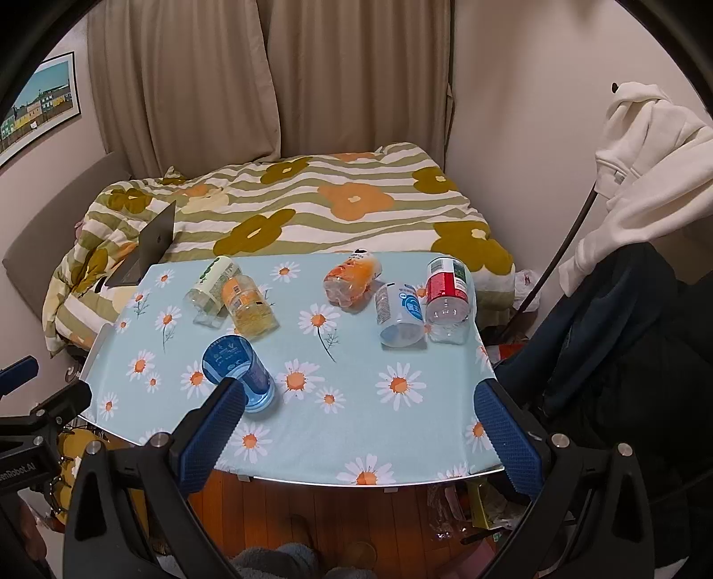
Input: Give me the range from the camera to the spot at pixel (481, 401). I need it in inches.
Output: 4.0 in
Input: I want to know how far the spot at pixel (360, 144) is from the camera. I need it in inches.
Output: 58.3 in
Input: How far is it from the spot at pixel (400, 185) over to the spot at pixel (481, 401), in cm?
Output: 113.0 cm
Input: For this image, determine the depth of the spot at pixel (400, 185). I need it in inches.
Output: 42.7 in
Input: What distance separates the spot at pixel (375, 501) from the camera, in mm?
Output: 803 mm
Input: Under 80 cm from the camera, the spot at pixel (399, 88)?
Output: No
